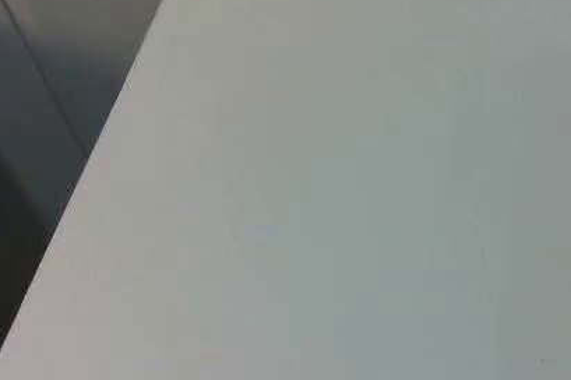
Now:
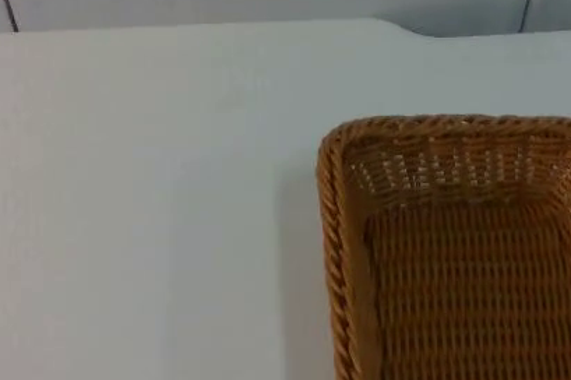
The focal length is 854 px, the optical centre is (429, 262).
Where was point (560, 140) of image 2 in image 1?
out of view
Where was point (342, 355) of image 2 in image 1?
out of view
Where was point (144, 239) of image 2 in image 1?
[506, 108]
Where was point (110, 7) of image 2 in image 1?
out of view
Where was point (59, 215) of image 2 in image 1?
[440, 88]
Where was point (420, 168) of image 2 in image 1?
out of view
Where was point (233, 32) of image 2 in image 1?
out of view
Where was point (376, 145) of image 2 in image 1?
out of view
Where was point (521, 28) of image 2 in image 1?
out of view
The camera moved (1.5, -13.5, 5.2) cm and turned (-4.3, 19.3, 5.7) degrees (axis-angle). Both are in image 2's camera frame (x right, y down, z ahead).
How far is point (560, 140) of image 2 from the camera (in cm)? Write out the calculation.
In image 1: out of view, so can't triangulate
Depth by eye: about 54.2 cm
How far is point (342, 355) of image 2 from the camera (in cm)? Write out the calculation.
In image 1: out of view, so can't triangulate
Depth by eye: about 42.4 cm
